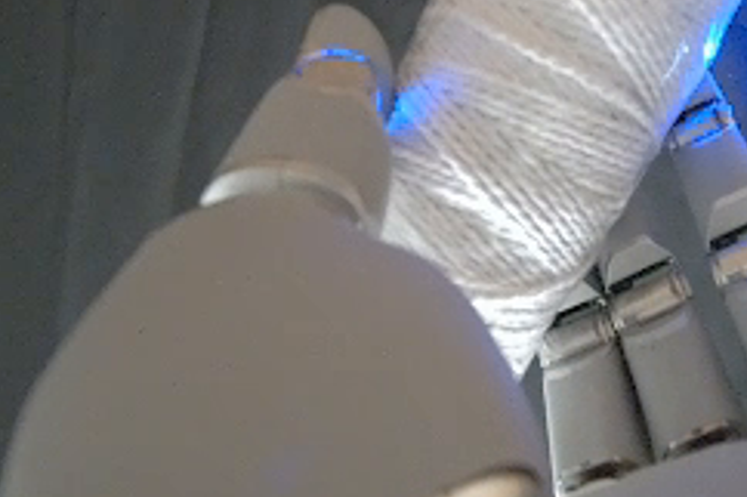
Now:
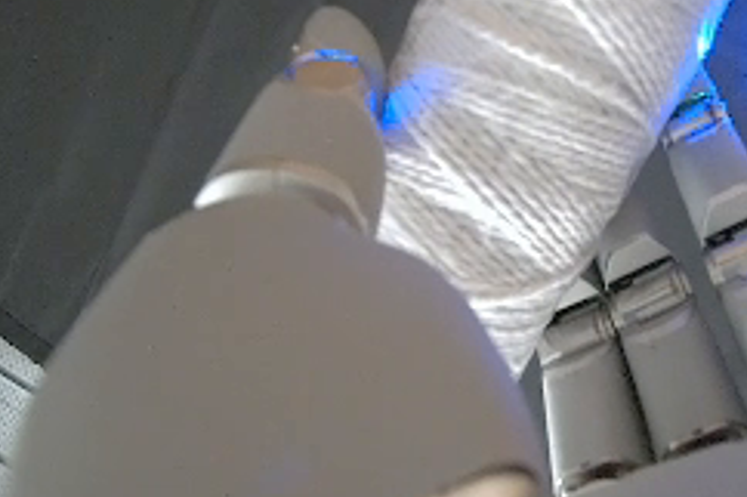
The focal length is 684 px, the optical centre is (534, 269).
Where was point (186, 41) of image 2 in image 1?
[60, 184]
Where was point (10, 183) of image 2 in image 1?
out of view
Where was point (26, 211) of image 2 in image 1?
out of view
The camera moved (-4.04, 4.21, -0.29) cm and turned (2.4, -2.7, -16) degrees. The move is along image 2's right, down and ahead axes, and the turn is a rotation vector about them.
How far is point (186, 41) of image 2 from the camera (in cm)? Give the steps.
In image 1: (60, 184)
Lens distortion: small, but non-square pixels can throw off triangulation
Depth ≈ 66.1 cm
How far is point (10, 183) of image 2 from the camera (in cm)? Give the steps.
In image 1: out of view, so can't triangulate
Depth ≈ 73.7 cm
